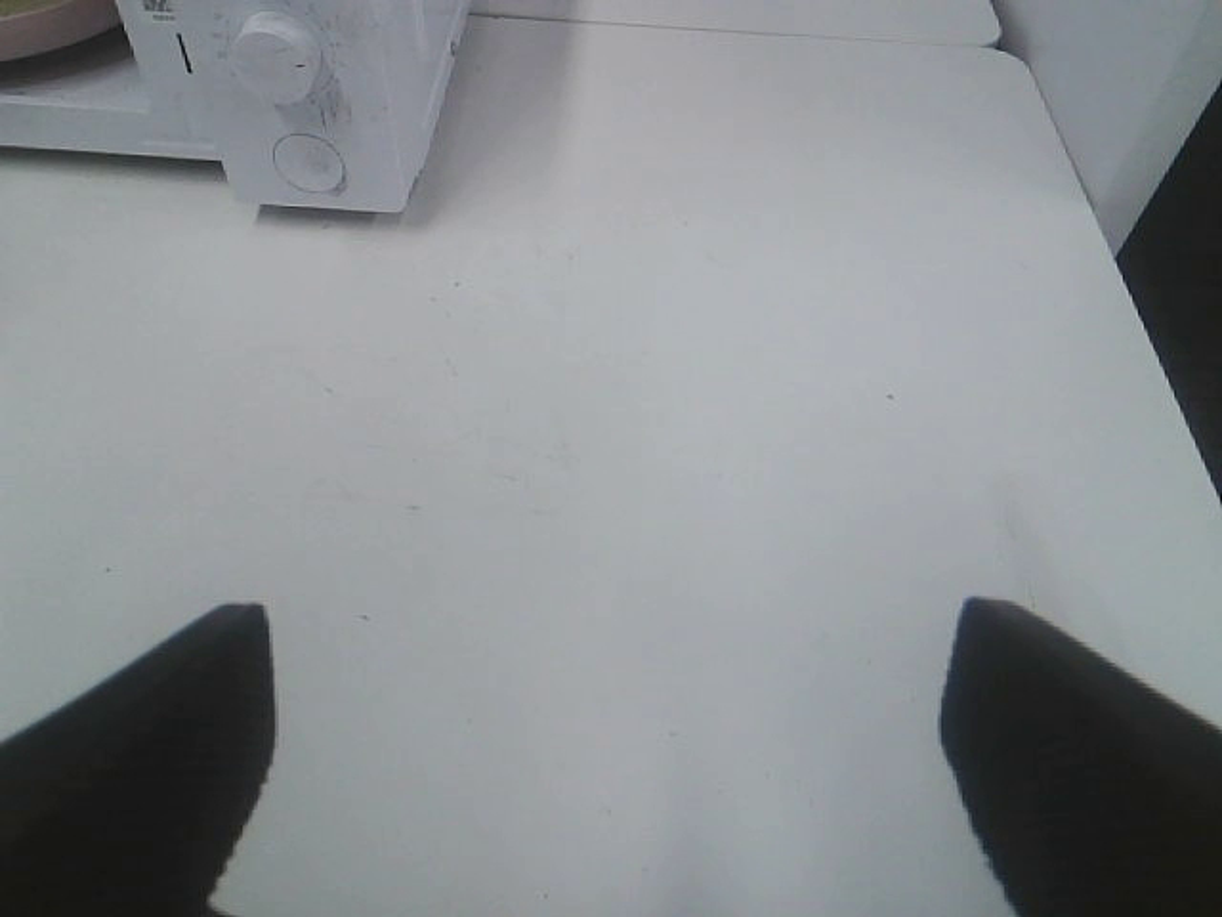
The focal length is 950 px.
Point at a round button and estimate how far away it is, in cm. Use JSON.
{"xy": [308, 161], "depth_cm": 49.8}
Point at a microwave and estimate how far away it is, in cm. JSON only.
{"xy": [312, 96], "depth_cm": 46.6}
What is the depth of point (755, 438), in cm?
45.8
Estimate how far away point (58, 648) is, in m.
0.375
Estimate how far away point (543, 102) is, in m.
0.638
